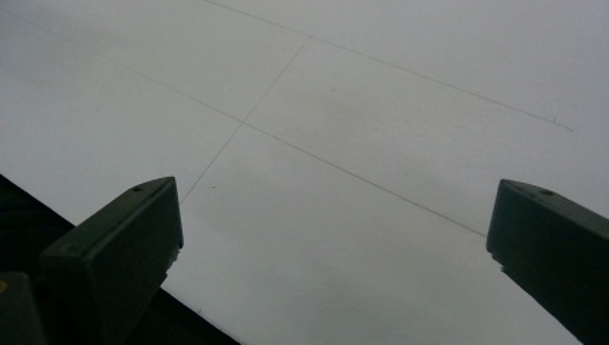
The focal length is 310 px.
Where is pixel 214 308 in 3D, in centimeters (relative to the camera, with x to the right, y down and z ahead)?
(-4.7, 7.1, 16.3)

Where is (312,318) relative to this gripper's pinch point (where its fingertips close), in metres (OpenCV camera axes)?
(-0.005, 0.068, 0.046)

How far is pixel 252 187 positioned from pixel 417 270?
10.5 cm

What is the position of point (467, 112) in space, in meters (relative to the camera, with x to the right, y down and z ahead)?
(0.108, -0.039, 0.205)

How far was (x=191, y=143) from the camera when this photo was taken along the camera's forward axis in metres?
0.21

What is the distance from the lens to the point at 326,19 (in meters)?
0.25

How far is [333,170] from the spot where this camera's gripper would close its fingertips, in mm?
82

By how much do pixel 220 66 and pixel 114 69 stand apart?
85mm

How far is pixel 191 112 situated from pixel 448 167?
17.4cm

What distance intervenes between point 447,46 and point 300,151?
139 mm

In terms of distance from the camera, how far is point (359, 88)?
22.0cm

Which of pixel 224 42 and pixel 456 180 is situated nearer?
pixel 456 180

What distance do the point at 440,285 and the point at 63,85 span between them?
0.29m

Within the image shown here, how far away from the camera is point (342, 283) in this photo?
6.46 inches

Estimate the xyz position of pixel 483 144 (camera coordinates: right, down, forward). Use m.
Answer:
(0.112, -0.017, 0.195)

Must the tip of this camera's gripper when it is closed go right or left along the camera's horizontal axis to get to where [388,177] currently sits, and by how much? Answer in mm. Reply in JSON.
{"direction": "right", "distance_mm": 42}

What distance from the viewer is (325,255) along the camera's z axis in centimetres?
17.1

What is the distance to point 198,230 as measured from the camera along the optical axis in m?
0.18

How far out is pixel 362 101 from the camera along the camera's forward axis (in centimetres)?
21.5

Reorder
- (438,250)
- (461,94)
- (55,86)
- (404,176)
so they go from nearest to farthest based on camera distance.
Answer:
(438,250) → (404,176) → (461,94) → (55,86)

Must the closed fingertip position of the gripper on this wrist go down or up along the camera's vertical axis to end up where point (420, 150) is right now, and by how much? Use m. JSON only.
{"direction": "up", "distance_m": 0.020}

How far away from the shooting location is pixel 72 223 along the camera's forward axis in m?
0.19

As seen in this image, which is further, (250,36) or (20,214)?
(250,36)

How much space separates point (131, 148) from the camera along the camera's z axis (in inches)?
8.25

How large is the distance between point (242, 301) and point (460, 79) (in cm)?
20.2

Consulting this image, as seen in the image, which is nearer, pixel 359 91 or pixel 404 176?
pixel 404 176

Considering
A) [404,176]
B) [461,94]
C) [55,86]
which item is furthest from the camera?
[55,86]
